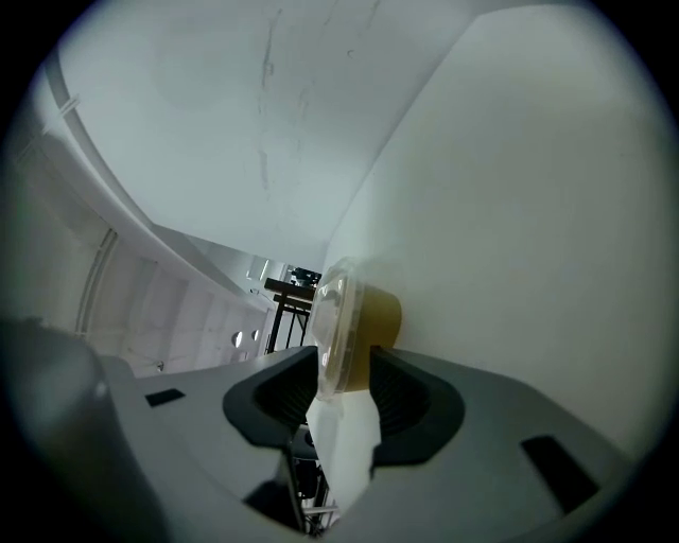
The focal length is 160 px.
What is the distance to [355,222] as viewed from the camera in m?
0.375

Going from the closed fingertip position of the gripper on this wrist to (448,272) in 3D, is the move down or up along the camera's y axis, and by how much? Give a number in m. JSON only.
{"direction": "up", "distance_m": 0.051}

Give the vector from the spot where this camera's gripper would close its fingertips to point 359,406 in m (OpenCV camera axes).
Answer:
(0.028, 0.111, 0.050)

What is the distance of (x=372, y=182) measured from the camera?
0.322 meters

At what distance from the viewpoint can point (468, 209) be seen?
0.305 ft

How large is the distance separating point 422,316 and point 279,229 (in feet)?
2.307

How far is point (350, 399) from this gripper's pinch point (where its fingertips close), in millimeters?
143

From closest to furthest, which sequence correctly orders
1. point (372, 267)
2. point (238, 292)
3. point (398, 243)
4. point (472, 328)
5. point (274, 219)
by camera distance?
point (472, 328)
point (398, 243)
point (372, 267)
point (274, 219)
point (238, 292)

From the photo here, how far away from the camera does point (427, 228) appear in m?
0.134

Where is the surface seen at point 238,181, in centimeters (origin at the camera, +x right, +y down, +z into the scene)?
(-34.6, -29.4, 44.5)

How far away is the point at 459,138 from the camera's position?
10.3 centimetres

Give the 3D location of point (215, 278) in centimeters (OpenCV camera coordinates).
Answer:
(-199.3, 14.5, 217.2)

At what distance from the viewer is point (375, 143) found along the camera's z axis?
0.293 m

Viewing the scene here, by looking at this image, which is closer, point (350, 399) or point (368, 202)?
point (350, 399)

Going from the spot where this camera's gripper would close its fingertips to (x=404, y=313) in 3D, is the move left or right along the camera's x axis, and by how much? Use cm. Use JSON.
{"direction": "right", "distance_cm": 6.4}

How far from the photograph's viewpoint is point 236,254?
401.2 centimetres

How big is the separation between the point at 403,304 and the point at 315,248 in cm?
70.2

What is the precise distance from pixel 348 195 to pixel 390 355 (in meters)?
0.451

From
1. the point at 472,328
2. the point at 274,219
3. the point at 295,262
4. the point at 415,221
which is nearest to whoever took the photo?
the point at 472,328

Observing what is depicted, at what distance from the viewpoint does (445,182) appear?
120 mm

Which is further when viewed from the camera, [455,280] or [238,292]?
[238,292]

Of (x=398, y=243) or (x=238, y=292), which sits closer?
(x=398, y=243)

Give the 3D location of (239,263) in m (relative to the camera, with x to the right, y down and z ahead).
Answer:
(-2.916, -0.165, 4.138)

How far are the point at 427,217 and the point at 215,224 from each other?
972 mm

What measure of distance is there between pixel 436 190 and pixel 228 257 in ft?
15.865

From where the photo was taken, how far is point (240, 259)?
4.165m

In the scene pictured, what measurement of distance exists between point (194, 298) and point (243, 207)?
4.336 m
